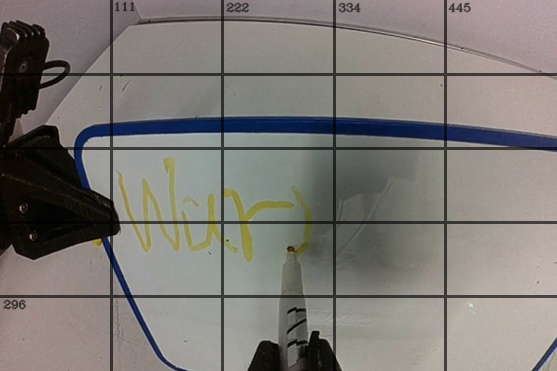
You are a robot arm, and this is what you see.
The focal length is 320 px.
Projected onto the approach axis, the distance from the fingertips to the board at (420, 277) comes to 5 cm.
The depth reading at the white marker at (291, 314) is 10 cm.
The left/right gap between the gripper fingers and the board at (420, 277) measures 6 cm right.
